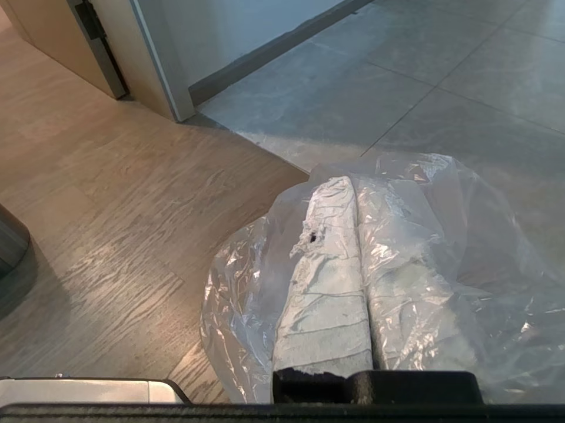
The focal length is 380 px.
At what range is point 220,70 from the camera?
1378mm

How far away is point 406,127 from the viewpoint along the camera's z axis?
1.191 m

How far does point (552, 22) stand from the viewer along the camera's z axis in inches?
62.58

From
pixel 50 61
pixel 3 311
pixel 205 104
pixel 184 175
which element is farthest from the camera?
pixel 50 61

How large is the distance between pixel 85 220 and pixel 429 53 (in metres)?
1.369

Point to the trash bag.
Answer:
(472, 264)

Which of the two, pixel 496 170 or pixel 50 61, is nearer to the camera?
pixel 496 170

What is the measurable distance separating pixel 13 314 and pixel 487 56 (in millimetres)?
1747

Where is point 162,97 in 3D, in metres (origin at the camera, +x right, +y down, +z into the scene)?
(-0.384, -0.365, 1.258)

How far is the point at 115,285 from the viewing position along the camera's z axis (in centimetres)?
92.3

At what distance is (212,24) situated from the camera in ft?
4.161

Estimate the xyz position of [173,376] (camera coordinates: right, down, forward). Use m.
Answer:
(-0.216, 0.329, 0.772)

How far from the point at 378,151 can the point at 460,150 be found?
0.824 ft

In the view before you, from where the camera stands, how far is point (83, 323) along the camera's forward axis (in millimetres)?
870

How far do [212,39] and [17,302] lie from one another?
37.41 inches

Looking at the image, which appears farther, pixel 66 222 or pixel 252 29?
pixel 252 29

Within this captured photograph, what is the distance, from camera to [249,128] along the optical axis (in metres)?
1.256

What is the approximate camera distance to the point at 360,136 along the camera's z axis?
1.181 meters
